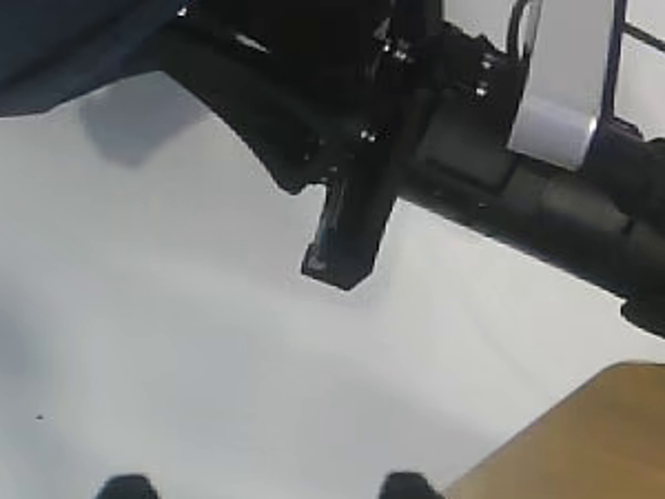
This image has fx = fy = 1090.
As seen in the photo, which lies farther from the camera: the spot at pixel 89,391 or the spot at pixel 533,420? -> The spot at pixel 533,420.
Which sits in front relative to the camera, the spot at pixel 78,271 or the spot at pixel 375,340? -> The spot at pixel 78,271.
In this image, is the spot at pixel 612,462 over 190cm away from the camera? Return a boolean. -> False
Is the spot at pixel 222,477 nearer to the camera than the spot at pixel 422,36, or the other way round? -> The spot at pixel 422,36.
